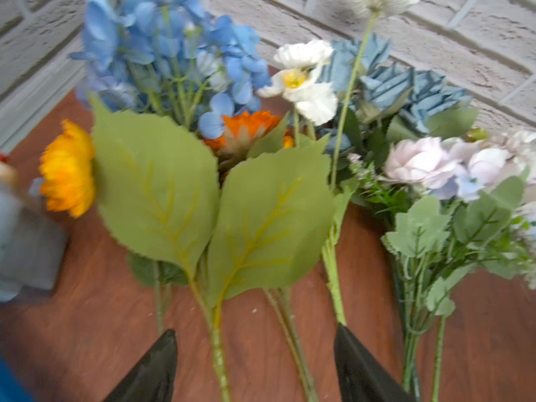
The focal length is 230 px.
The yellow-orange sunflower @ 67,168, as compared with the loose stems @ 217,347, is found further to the left in the image.
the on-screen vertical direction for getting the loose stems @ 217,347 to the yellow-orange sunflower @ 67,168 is up
